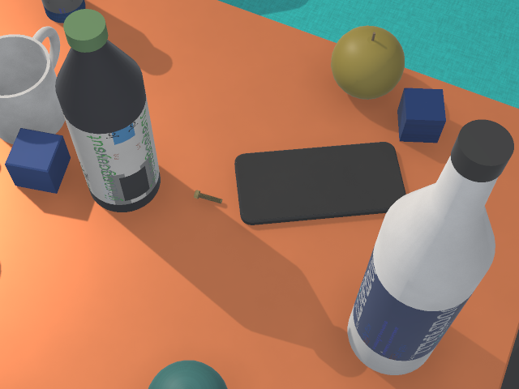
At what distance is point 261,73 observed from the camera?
812mm

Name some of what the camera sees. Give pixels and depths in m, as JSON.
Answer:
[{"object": "bottle", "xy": [107, 116], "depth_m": 0.593}, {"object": "block", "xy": [38, 160], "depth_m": 0.703}]

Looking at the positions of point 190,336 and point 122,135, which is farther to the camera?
point 190,336

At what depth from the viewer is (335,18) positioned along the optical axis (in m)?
1.75

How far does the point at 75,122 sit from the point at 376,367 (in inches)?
12.61

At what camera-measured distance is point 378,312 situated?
0.56 m

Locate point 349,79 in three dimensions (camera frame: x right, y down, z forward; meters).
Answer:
(0.088, -0.114, 0.756)

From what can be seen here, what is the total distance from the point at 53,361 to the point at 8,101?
0.778 ft

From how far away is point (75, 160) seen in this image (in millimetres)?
754

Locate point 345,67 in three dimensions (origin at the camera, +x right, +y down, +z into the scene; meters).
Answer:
(0.085, -0.125, 0.753)

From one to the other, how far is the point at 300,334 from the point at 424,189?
233mm

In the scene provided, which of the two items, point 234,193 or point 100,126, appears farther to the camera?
point 234,193

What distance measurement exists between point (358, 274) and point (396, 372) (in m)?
0.10

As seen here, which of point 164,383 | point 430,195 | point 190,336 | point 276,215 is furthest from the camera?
point 276,215

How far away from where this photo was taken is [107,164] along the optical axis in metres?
0.65

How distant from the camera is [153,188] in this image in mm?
723

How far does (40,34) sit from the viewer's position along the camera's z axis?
0.74 m

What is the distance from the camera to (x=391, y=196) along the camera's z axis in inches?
28.78
